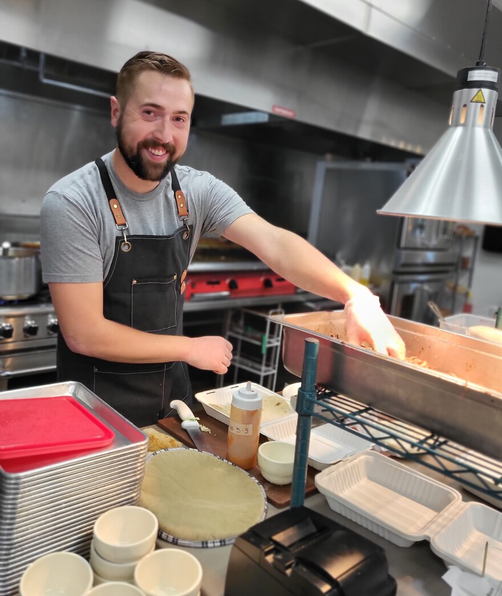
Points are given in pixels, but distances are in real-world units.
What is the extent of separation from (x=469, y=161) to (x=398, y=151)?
3.82 meters

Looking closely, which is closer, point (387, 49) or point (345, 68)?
point (387, 49)

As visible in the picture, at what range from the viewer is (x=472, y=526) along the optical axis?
3.67 feet

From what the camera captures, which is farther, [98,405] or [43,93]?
[43,93]

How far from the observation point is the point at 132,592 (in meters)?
0.77

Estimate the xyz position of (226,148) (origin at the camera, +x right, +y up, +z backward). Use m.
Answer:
(-0.19, 1.20, -4.05)

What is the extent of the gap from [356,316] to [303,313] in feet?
0.48

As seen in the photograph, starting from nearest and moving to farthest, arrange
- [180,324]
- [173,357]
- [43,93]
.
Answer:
1. [173,357]
2. [180,324]
3. [43,93]

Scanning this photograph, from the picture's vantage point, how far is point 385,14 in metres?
2.85

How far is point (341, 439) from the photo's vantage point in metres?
1.46

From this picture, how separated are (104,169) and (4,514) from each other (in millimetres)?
1098

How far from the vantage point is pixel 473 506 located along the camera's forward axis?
3.72 feet

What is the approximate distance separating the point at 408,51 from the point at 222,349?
2.45 m

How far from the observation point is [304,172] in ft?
15.5

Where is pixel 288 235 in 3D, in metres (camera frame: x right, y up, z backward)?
(0.13, 0.22, -1.75)

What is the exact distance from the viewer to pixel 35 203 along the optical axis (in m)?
3.20

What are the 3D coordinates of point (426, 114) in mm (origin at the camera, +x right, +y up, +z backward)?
(1567, 1630, -4523)

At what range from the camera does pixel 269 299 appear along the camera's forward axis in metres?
3.37

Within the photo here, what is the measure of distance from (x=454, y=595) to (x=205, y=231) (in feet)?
4.55

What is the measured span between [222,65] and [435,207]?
2459 millimetres

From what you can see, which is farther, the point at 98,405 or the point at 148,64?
the point at 148,64

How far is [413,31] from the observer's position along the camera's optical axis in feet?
9.88

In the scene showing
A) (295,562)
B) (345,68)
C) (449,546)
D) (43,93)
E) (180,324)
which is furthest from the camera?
(345,68)
